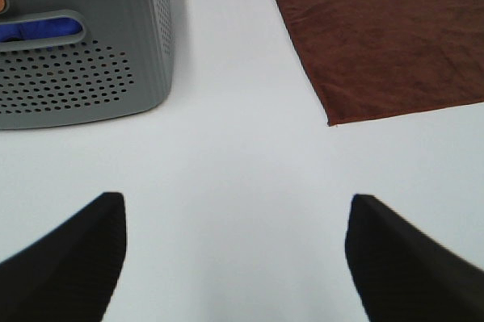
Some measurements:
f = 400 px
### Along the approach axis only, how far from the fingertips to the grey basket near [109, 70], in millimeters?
About 298 mm along the axis.

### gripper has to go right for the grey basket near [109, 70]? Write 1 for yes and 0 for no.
0

